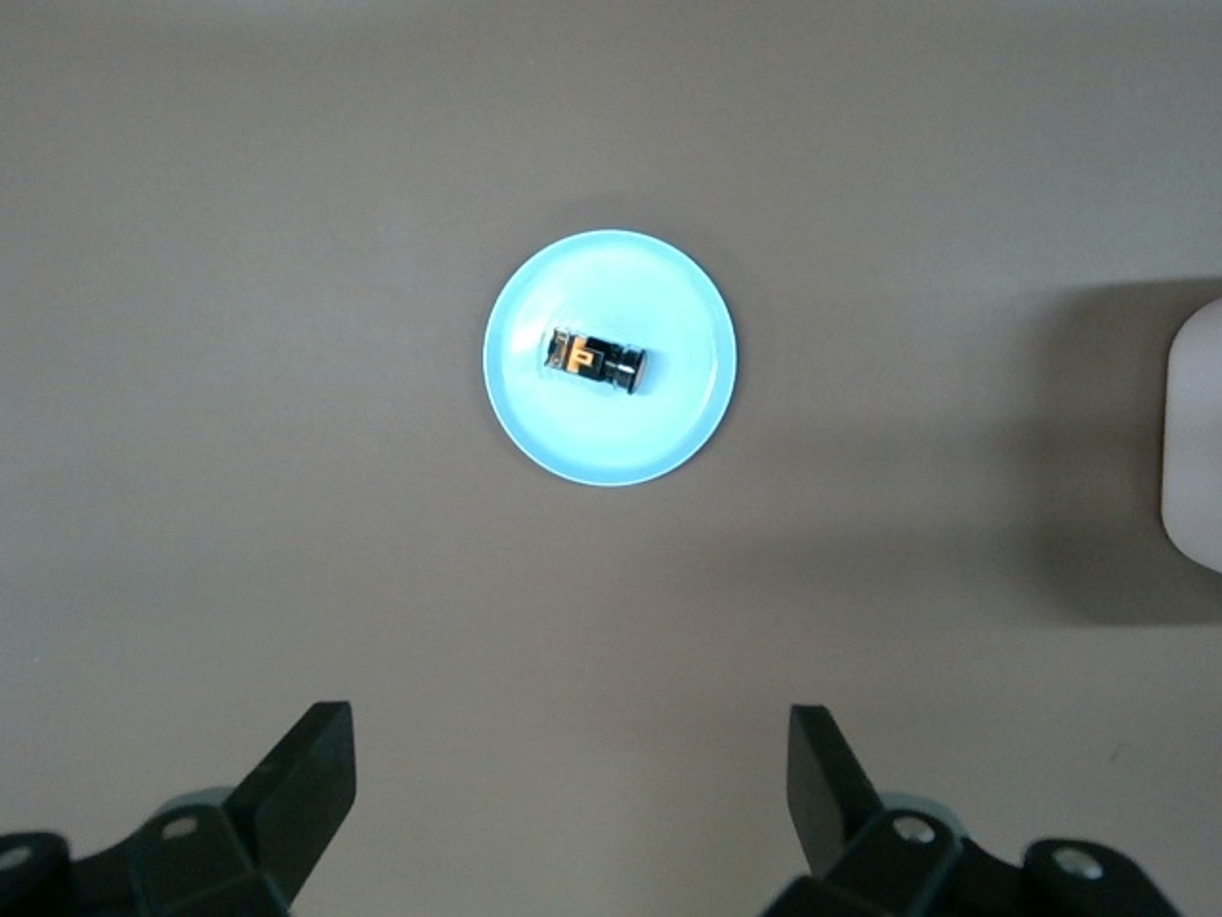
The physical width of the light blue plate at column 613, row 285 comes out to 187 millimeters.
